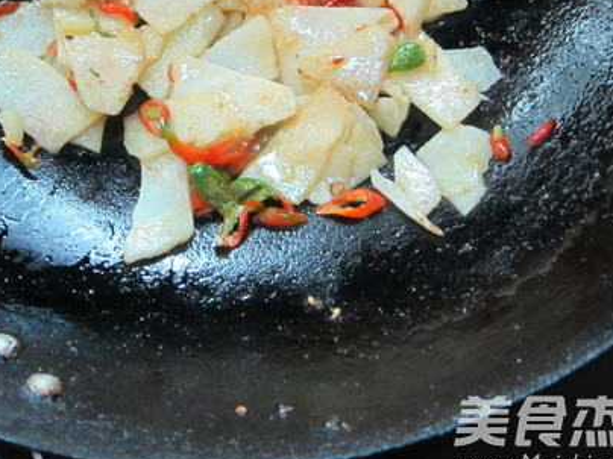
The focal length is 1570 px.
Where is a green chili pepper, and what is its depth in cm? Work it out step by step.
Pixel: (217, 196)
Edges: (199, 164), (234, 229)
Span in the image = √((234 − 199)² + (229 − 164)²) = 74 px
True span ≈ 2.1 cm
Depth = focal length × true span / span in the image = 1570 × 2.1 / 74 = 44.6 cm
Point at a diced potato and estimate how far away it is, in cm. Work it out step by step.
Pixel: (317, 32)
Edges: (275, 47), (389, 9)
Span in the image = √((389 − 275)² + (47 − 9)²) = 120 px
True span ≈ 3.6 cm
Depth = focal length × true span / span in the image = 1570 × 3.6 / 120 = 47.1 cm
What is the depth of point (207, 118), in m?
0.46
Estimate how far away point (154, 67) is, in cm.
47.6
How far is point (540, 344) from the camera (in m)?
0.40
